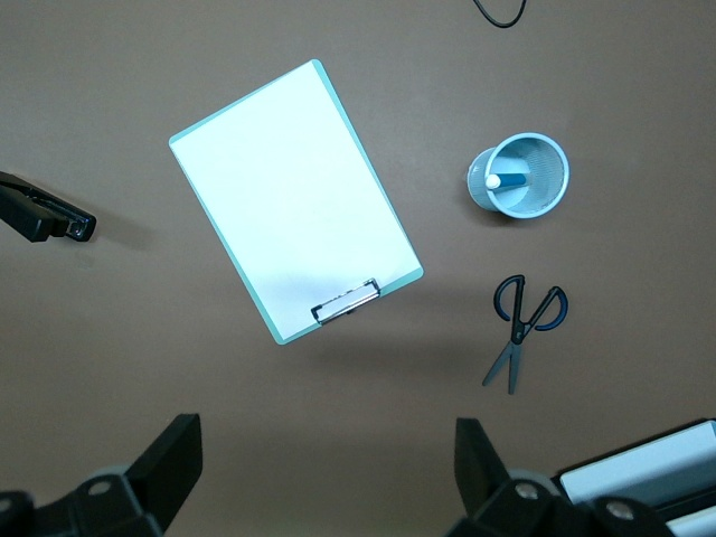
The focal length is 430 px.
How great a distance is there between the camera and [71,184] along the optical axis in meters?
0.571

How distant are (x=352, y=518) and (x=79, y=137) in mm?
648

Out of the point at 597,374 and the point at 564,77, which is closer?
the point at 564,77

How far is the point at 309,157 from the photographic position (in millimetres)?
557

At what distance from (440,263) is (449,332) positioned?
0.312 feet

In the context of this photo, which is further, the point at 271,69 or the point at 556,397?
the point at 556,397

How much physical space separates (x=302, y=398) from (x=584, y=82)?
55.3 cm

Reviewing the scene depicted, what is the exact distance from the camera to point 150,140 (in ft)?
1.840

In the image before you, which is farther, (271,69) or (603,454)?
(603,454)

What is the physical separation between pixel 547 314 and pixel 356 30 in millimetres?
441

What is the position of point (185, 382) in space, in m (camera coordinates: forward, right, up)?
(0.605, -0.246, -0.157)

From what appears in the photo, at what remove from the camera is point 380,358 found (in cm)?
59.2

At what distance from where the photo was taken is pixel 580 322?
577mm

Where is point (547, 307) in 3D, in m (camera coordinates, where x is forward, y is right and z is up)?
(0.573, 0.248, -0.048)

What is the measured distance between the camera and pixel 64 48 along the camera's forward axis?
548mm

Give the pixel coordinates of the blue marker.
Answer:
(506, 179)

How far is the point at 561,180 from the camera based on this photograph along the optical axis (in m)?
0.461

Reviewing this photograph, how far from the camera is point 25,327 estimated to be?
60.1 cm
